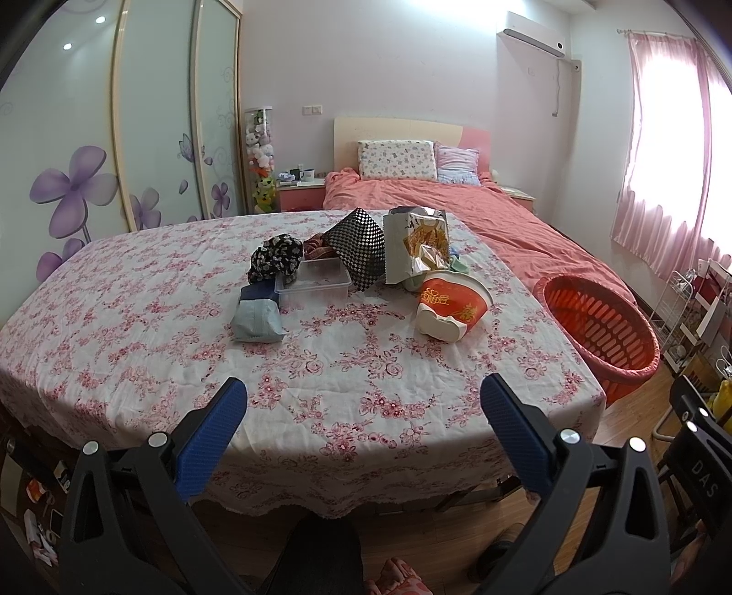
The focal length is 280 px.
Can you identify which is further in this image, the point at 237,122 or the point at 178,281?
the point at 237,122

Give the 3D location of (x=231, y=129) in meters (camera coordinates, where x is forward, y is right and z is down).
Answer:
(1.945, -1.160, -1.477)

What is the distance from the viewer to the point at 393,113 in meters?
2.169

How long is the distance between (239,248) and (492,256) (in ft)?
1.550

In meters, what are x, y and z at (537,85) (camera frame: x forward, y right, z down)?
(1.941, 1.861, -2.293)

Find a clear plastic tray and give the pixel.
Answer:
[314,279]

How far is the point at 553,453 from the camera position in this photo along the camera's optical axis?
58 millimetres

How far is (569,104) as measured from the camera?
2.013 m

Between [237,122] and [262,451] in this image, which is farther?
[237,122]

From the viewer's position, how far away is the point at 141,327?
29.6 centimetres

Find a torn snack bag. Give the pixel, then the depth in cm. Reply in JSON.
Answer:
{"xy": [415, 244], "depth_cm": 34.3}

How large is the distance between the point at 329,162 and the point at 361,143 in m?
0.392

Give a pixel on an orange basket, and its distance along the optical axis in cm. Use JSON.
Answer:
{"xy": [600, 325], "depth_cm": 45.0}

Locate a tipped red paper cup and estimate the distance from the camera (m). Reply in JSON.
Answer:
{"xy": [451, 305], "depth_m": 0.303}

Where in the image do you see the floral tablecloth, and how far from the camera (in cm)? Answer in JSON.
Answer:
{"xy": [137, 320], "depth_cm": 30.6}

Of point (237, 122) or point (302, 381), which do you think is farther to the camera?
point (237, 122)

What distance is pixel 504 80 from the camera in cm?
194.5

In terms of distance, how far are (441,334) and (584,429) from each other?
226 mm

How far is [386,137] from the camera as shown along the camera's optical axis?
221.2 cm

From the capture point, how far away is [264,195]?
2.310 meters

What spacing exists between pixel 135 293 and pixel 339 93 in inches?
97.57

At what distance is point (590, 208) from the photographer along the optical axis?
217.7 centimetres

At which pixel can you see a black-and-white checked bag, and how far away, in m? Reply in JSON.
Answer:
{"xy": [360, 247], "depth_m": 0.382}
